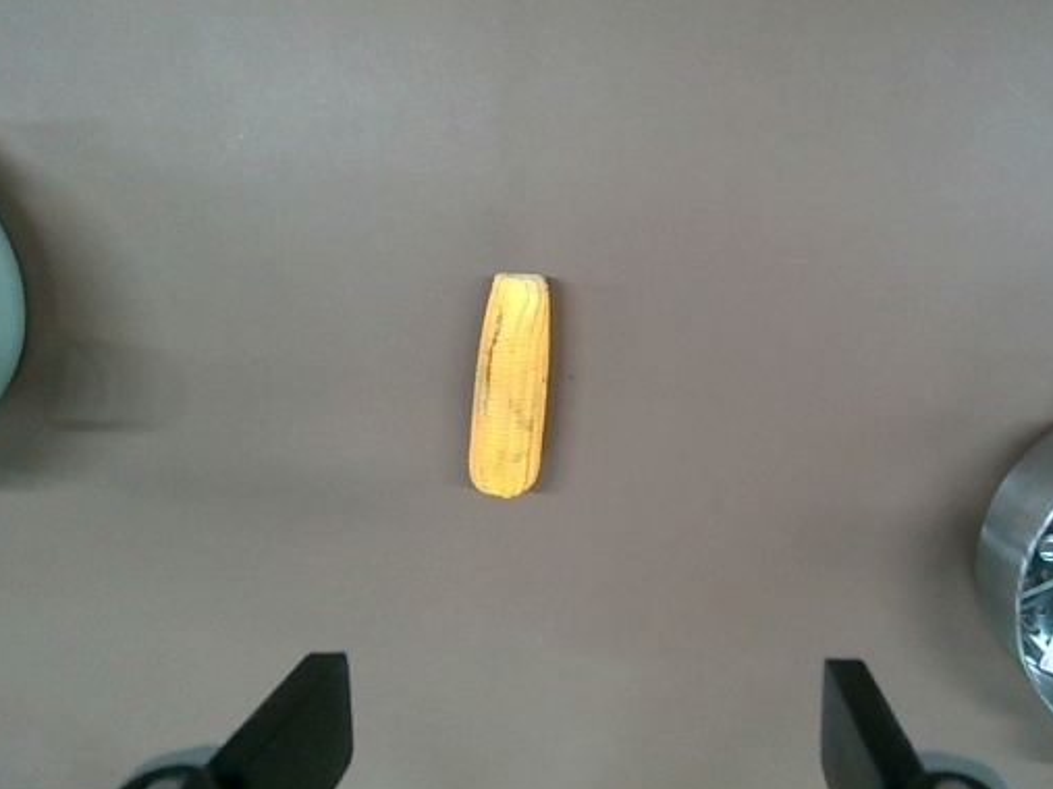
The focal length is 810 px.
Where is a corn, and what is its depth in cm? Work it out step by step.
Position in the image: (514, 335)
Opposite edges: (502, 495), (520, 275)
Apparent size = sqrt((520 - 502)^2 + (495 - 275)^2) = 221 px
True size ≈ 15.1 cm
Distance from the camera = focal length * true size / apparent size = 810 * 15.1 / 221 = 55.3 cm
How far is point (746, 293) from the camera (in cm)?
56.4
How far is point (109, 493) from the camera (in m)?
0.62
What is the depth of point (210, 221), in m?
0.57
